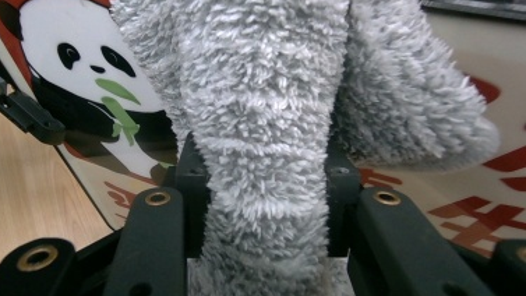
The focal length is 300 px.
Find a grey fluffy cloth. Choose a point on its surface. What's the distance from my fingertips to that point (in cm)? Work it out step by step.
Where the fingertips would meet: at (253, 151), depth ≈ 11.2 cm
Grey fluffy cloth: at (274, 46), depth ≈ 6.9 cm
Ahead = object depth − fingertip depth = 6.9 − 11.2 = -4.3 cm
Right of the fingertips ≈ 0.1 cm
Down from the fingertips ≈ -2.6 cm
Total distance = √(ahead² + right² + down²) = √((-4.3)² + 0.1² + (-2.6)²) = 5.0 cm
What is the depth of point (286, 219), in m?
0.070
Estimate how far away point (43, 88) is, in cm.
18.3
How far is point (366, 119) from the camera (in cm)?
8.6
